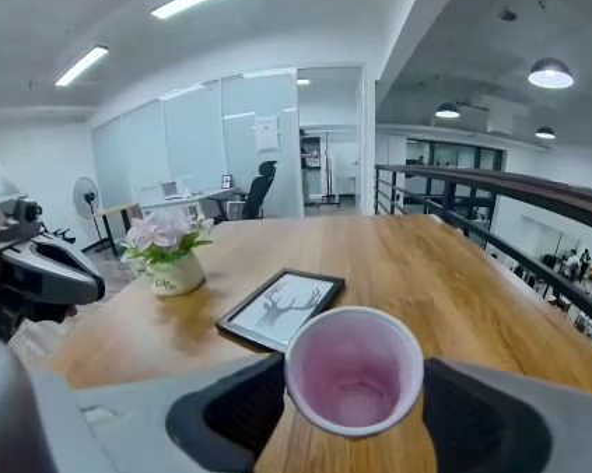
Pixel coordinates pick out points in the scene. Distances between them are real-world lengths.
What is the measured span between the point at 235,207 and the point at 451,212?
7.494ft

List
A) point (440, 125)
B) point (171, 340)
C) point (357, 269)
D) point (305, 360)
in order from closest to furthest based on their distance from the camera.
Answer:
point (305, 360), point (171, 340), point (357, 269), point (440, 125)

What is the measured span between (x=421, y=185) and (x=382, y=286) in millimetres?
6639

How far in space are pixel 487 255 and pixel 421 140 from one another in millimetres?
6273

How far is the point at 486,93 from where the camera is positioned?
310.8cm

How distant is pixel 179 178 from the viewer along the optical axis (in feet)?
9.004

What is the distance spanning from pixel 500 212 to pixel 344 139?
5.187 m

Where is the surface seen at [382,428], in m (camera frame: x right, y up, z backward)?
(0.030, -0.077, -0.060)

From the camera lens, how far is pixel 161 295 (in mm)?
472

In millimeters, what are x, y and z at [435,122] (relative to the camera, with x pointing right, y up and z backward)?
(3409, 3064, -4339)

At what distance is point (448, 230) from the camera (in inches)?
25.19

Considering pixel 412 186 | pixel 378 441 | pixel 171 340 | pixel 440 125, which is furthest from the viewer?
pixel 412 186

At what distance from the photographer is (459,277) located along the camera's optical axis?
0.369m

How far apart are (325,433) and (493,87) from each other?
623.7 cm

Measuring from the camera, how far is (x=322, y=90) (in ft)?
12.323

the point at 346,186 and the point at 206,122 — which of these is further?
the point at 346,186

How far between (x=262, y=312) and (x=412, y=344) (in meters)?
0.312

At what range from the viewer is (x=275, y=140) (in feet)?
9.999

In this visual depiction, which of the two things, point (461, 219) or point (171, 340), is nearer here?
point (171, 340)

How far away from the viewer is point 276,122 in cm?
296.5

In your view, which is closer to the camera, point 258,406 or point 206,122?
point 258,406

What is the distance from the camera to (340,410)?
96 mm

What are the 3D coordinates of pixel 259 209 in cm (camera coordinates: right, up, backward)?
(-45.7, 34.0, -269.7)
